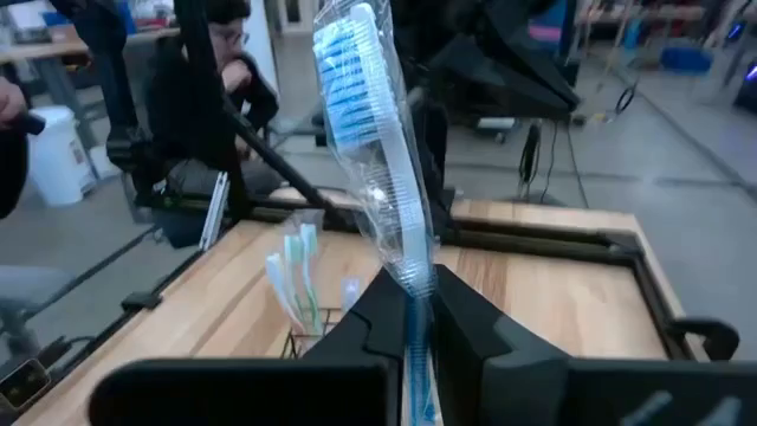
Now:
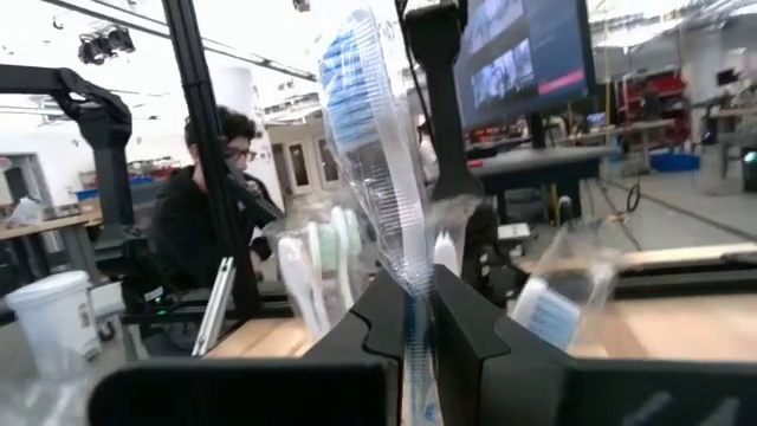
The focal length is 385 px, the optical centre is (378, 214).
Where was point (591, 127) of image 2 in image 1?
[617, 3]
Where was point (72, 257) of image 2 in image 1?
[51, 88]
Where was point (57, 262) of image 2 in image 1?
[35, 91]
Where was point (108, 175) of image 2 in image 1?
[110, 77]
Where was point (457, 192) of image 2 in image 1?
hidden
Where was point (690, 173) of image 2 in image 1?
[693, 75]
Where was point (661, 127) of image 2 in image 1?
[689, 15]
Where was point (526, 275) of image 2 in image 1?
[457, 221]
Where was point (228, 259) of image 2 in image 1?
[224, 174]
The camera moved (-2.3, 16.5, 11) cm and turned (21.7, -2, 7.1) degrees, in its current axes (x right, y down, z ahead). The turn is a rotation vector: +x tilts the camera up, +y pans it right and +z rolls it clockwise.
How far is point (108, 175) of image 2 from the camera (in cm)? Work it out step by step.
Same point in image 1: (110, 77)
Lens distortion: small
Without the rotation = (110, 77) rotated by (-21.7, 2, -7.1) degrees = (135, 260)
Disparity in y = 260 - 175 = 85 px
Pixels from centre = 260 - 214 = 46 px
Depth = (focal length * move down - pixels from centre * move ahead) / disparity = (385 * 16.5 - 46 * 11) / 85 = (6352.5 - 506) / 85 = 5846.5 / 85 = 68.8 cm
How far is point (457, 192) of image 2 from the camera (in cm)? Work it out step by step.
Same point in image 1: hidden, so can't triangulate
Depth by eye: about 49.4 cm
